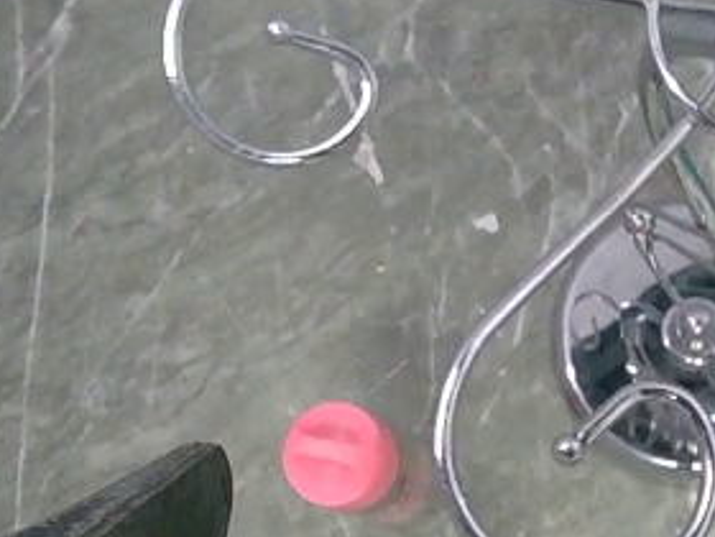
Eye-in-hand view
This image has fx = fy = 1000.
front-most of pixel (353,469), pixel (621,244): pixel (353,469)
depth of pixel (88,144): 618 millimeters
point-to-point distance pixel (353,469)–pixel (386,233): 191 millimeters
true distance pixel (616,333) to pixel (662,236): 54 millimeters
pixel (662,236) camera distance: 487 millimeters
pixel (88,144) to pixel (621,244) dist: 317 millimeters
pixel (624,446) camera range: 480 millimeters
